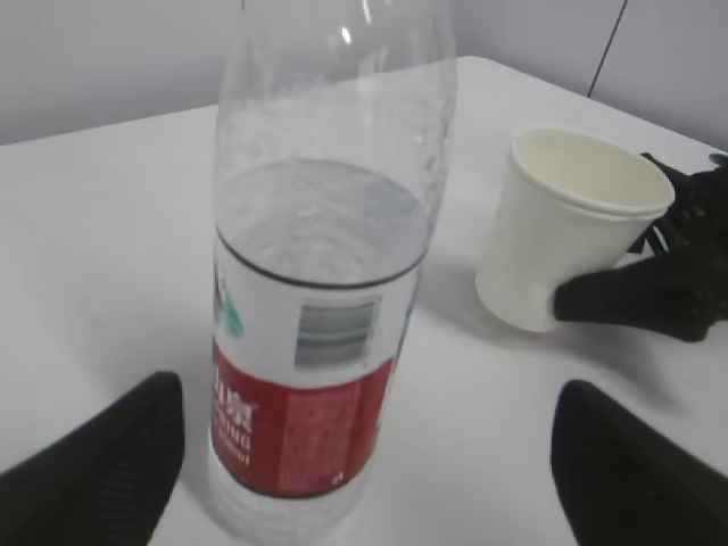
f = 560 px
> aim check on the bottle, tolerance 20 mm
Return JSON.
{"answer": false}
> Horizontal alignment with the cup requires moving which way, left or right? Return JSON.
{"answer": "right"}
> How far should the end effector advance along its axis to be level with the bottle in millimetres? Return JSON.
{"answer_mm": 36}
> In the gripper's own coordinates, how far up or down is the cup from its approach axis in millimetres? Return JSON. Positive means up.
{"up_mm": 5}
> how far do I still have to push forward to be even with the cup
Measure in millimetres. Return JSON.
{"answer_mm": 162}
